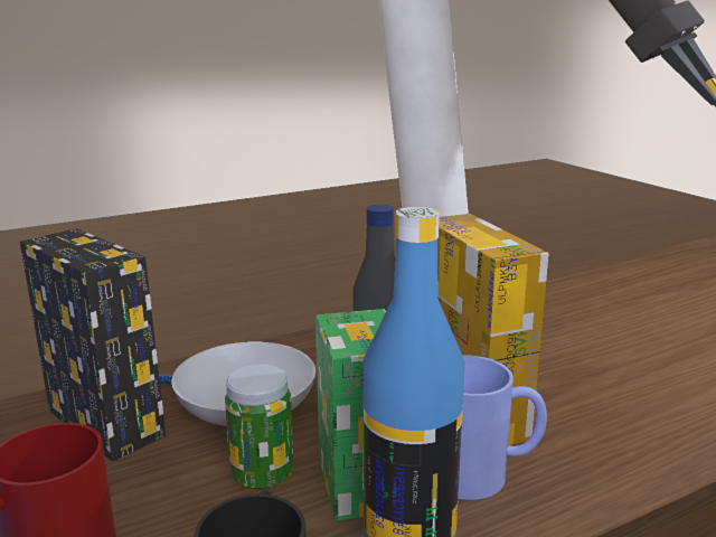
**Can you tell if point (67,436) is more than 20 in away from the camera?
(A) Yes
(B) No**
A

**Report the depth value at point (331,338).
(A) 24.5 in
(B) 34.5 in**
A

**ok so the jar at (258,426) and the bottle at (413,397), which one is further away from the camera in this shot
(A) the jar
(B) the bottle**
A

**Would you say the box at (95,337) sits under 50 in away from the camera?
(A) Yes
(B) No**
A

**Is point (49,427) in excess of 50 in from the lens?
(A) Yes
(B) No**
B

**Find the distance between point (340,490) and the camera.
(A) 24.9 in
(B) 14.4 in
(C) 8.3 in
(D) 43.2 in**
A

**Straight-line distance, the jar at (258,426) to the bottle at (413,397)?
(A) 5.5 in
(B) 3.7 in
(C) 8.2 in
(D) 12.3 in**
C

